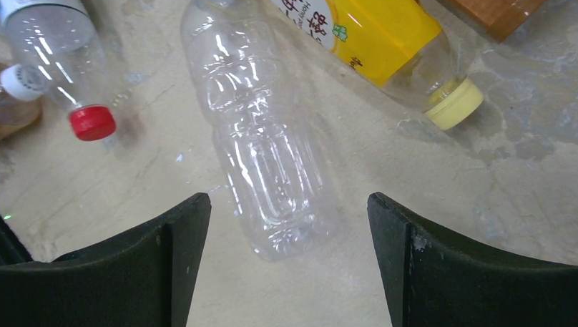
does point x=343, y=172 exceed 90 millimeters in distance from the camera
Yes
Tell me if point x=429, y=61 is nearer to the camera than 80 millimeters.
No
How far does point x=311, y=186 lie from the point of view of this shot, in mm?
236 millimeters
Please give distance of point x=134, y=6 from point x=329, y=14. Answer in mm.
203 millimeters
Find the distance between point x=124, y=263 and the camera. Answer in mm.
74 millimeters
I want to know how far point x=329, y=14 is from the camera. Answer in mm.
170 millimeters
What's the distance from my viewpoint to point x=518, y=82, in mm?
189 millimeters
